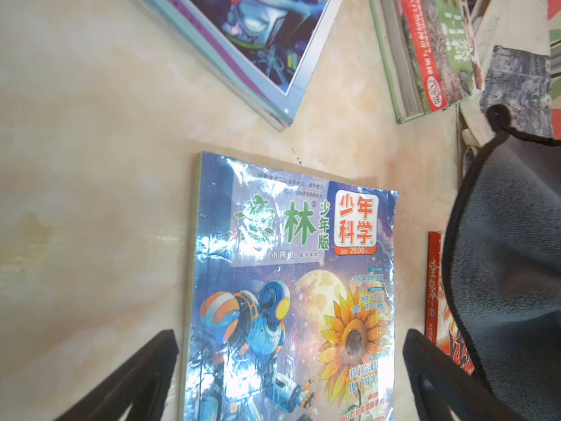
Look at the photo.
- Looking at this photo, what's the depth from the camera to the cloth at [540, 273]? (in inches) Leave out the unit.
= 6.0
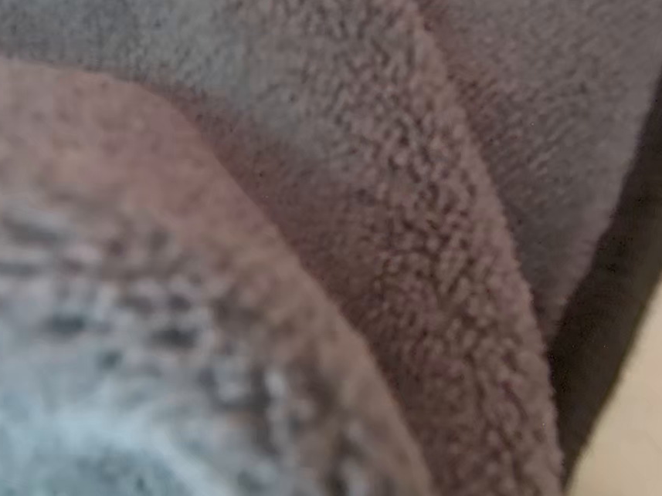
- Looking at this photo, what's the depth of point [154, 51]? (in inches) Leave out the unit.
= 3.0
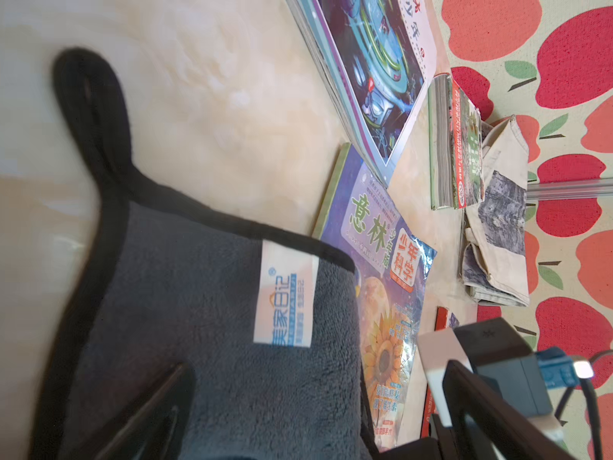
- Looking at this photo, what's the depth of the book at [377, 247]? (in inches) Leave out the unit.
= 9.0
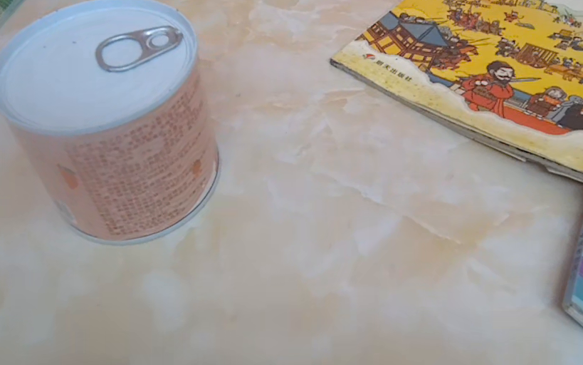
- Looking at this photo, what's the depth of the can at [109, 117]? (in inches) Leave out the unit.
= 6.2
